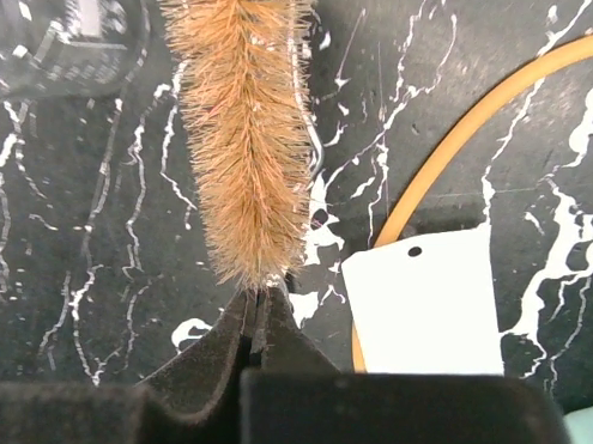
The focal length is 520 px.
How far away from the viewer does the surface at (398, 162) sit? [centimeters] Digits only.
21.0
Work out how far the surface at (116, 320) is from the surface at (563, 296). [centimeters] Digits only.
20.1
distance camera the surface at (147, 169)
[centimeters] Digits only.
22.4
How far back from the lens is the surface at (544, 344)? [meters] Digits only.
0.224
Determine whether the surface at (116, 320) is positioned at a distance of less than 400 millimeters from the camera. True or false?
true
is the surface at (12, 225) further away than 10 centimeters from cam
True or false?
true
